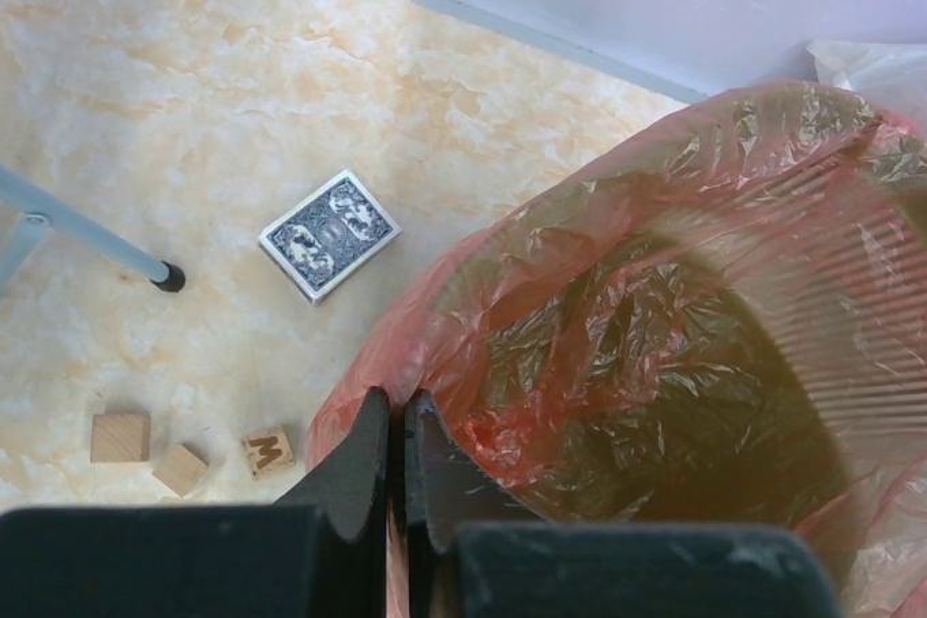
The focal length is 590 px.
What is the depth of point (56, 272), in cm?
40.6
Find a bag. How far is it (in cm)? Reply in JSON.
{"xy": [683, 344], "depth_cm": 27.9}
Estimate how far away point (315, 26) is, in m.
0.497
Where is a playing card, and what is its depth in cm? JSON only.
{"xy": [326, 238], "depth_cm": 44.1}
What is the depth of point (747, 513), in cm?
26.0
